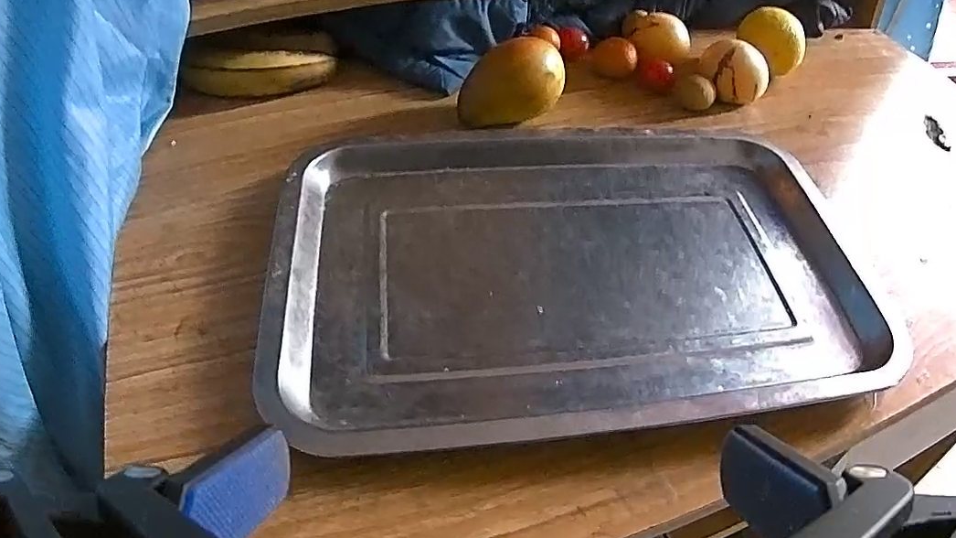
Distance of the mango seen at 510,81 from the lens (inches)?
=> The mango seen at 510,81 sits about 15.6 inches away.
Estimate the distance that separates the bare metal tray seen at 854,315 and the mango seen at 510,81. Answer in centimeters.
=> Somewhere around 23.6 centimeters.
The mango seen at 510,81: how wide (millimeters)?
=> Around 50 millimeters across.
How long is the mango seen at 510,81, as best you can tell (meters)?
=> Estimated 0.073 meters.
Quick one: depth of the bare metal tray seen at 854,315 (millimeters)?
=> I'd say 313 millimeters.
